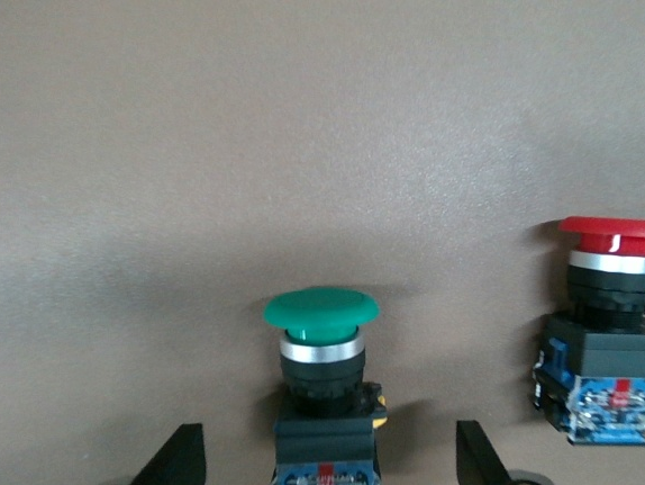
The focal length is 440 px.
To grab the red-capped button at [605, 235], do I steer left or right?
Right.
In your own frame, how far and which ways do you need to move to touch the green cap?
Left 0.002 metres / up 0.049 metres / back 0.020 metres.
I'm the arm. In my wrist camera, how far is the red-capped button at [605, 235] above or below where I'm pointing?
Up 0.074 metres.
